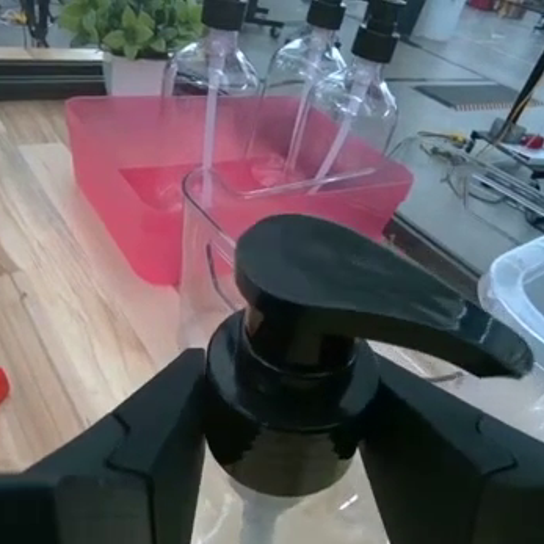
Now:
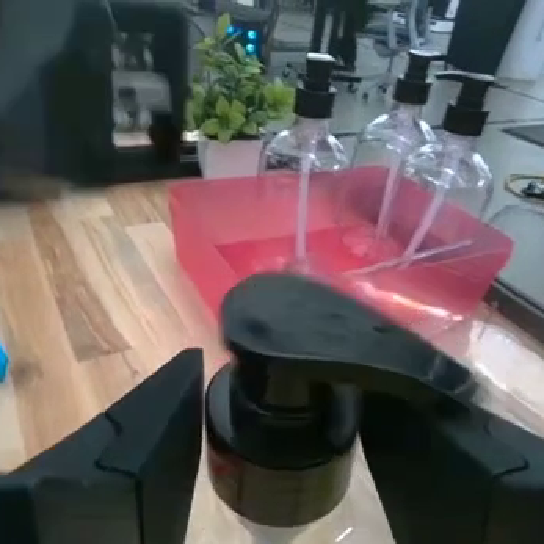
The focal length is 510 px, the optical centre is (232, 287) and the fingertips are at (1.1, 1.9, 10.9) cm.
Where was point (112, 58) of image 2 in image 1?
out of view
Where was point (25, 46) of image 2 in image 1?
out of view
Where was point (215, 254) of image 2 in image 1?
[119, 179]
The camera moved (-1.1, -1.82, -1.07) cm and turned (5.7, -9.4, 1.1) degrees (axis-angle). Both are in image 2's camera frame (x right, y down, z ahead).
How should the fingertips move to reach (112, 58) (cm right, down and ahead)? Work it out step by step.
In image 1: out of view, so can't triangulate
Estimated depth ≈ 15.7 cm
Right of the camera = (x - centre x) * depth / focal length = (112 - 232) * 15.7 / 510 = -3.7 cm
Down from the camera = (y - centre y) * depth / focal length = (58 - 287) * 15.7 / 510 = -7.0 cm
Offset = (right, down, depth) - fingertips = (-3.7, -7.0, 15.7) - (1.1, 1.9, 10.9) = (-4.8, -8.9, 4.8) cm
Would the fingertips close on that exact spot? no
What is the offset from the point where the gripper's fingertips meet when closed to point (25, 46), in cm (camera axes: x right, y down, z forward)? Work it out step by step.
In image 1: out of view, so can't triangulate
Estimated depth ≈ 14.1 cm
Right of the camera = (x - centre x) * depth / focal length = (25 - 232) * 14.1 / 510 = -5.7 cm
Down from the camera = (y - centre y) * depth / focal length = (46 - 287) * 14.1 / 510 = -6.7 cm
Offset = (right, down, depth) - fingertips = (-5.7, -6.7, 14.1) - (1.1, 1.9, 10.9) = (-6.8, -8.6, 3.2) cm
Would the fingertips close on that exact spot? no
